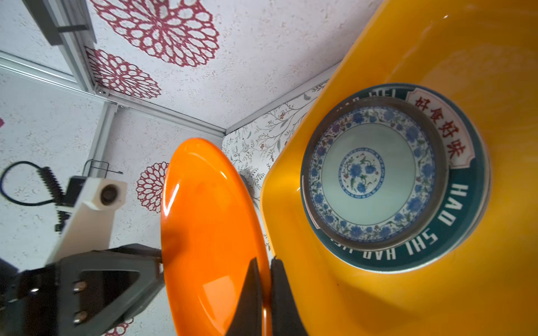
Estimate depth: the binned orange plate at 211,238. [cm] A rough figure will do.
15 centimetres

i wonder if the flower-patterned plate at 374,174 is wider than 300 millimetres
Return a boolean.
false

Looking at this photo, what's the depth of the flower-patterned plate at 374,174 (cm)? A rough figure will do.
20 centimetres

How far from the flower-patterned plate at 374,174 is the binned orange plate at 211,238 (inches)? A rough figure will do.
7 inches

